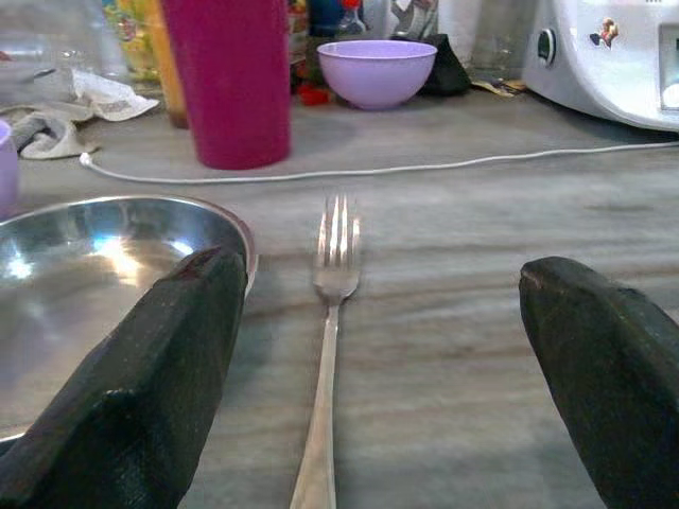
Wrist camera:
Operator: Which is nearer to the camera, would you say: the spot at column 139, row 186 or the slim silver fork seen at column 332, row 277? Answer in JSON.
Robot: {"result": "slim silver fork seen at column 332, row 277"}
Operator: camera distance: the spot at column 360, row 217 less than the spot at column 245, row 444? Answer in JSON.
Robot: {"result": false}
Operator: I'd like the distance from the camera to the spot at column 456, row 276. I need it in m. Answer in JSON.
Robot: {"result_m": 0.224}
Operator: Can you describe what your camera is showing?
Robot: I see a fork lying between my two dark gripper fingers on a grey wood-patterned surface, with a shiny metal bowl on the left and a magenta cup, a light purple bowl, a white cord and a white appliance further back.
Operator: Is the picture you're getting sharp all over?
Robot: No, it looks somewhat soft and grainy, especially in the background.
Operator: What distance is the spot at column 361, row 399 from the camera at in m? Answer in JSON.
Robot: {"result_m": 0.160}
